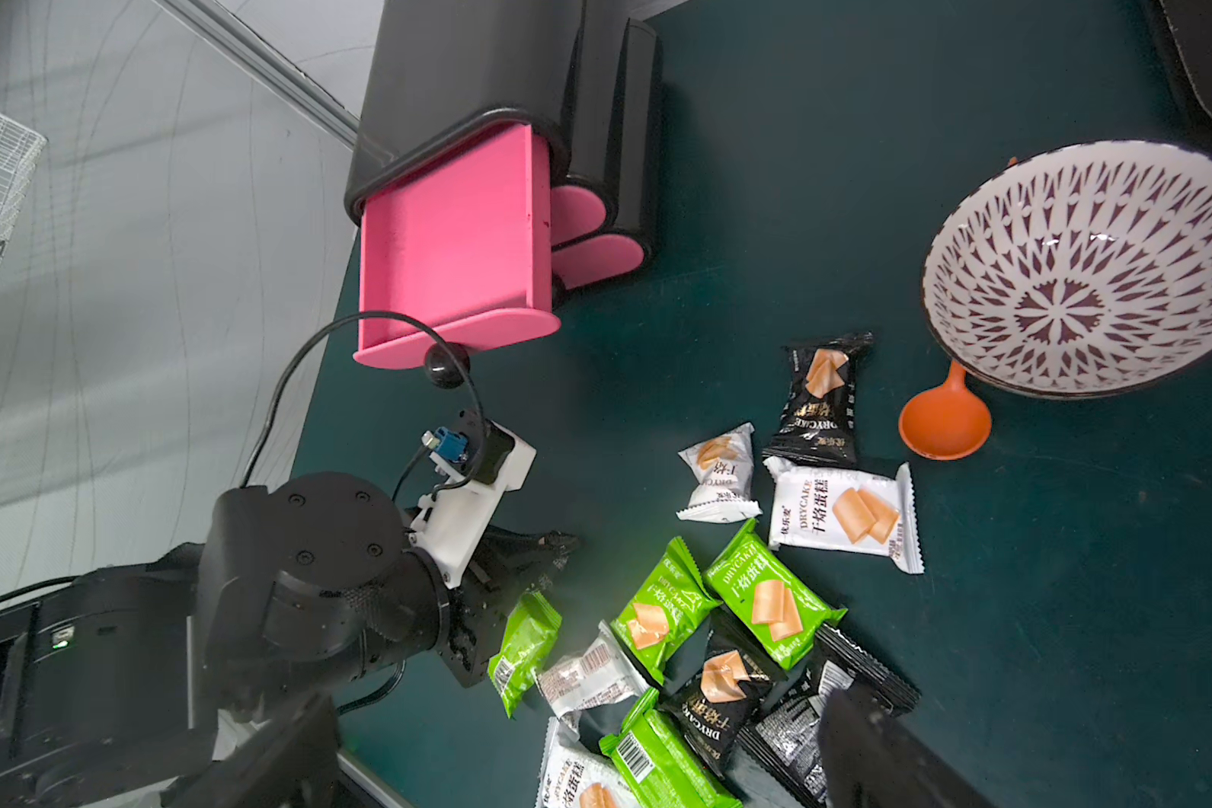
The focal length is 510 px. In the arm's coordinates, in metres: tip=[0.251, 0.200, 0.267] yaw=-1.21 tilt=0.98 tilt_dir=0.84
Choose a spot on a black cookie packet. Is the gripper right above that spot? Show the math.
Black cookie packet: pixel (814, 436)
Spot straight below the gripper: (822, 678)
Error right in the image ≈ 0.018 m
Error up in the image ≈ 0.130 m
Image right, in the arm's axes = (cos(yaw), sin(yaw)) = (cos(-1.21), sin(-1.21)) = (0.353, -0.936)
Image up, in the arm's axes = (-sin(yaw), cos(yaw)) = (0.936, 0.353)
Move = error right × image right + error up × image up = 0.018 × (0.353, -0.936) + 0.130 × (0.936, 0.353) = (0.128, 0.029) m
Goal = tip + move = (0.251, 0.200) + (0.128, 0.029) = (0.379, 0.229) m
Length of the move = √(0.128² + 0.029²) = 0.131 m
Lined up (within 0.02 m)? 0.131 ≥ 0.02, so no
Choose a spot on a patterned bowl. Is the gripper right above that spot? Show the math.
Patterned bowl: pixel (1098, 265)
Spot straight below the gripper: (822, 678)
Error right in the image ≈ 0.159 m
Error up in the image ≈ 0.181 m
Image right, in the arm's axes = (cos(yaw), sin(yaw)) = (cos(-1.21), sin(-1.21)) = (0.353, -0.936)
Image up, in the arm's axes = (-sin(yaw), cos(yaw)) = (0.936, 0.353)
Move = error right × image right + error up × image up = 0.159 × (0.353, -0.936) + 0.181 × (0.936, 0.353) = (0.226, -0.085) m
Goal = tip + move = (0.251, 0.200) + (0.226, -0.085) = (0.477, 0.115) m
Length of the move = √(0.226² + (-0.085)²) = 0.241 m
Lined up (within 0.02 m)? 0.241 ≥ 0.02, so no
